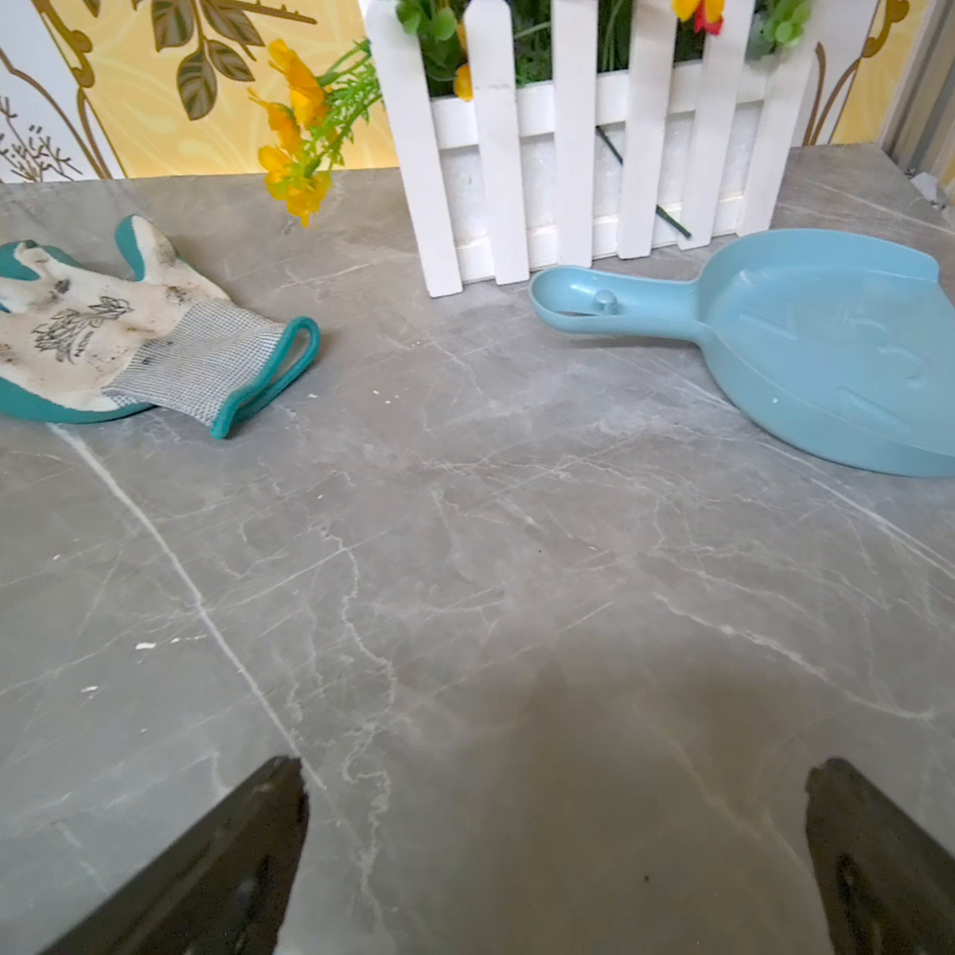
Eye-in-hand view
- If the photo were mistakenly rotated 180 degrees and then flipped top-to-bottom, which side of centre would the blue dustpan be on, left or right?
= left
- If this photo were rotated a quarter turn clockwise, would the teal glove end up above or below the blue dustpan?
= above
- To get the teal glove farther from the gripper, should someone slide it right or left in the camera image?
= left
